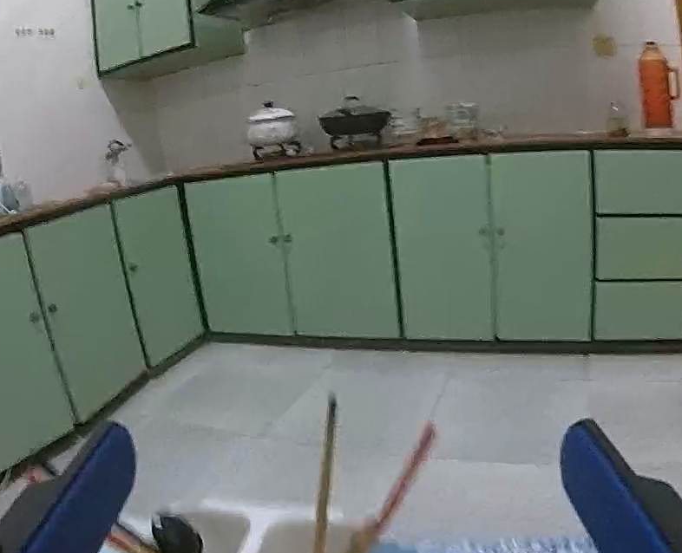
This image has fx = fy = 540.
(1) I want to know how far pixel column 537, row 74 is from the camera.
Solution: about 82.0 in
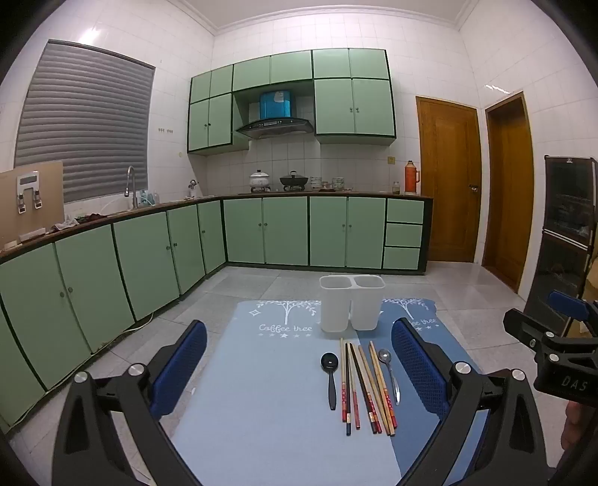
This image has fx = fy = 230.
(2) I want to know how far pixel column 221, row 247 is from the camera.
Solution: about 94.3 in
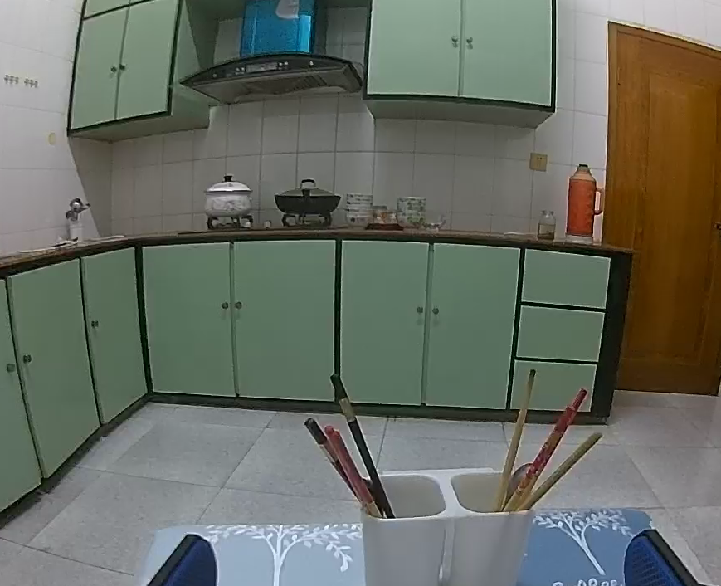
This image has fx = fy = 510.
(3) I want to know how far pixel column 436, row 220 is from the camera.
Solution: about 99.6 in
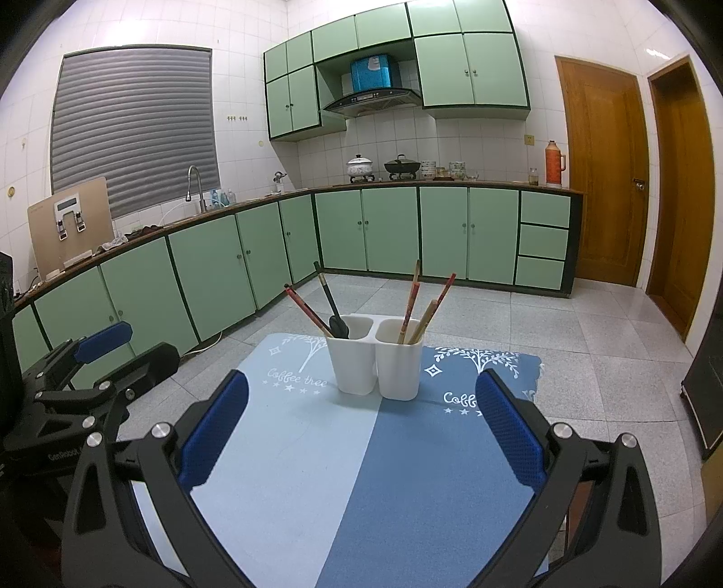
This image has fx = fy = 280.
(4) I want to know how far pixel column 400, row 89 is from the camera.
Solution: about 64.8 in
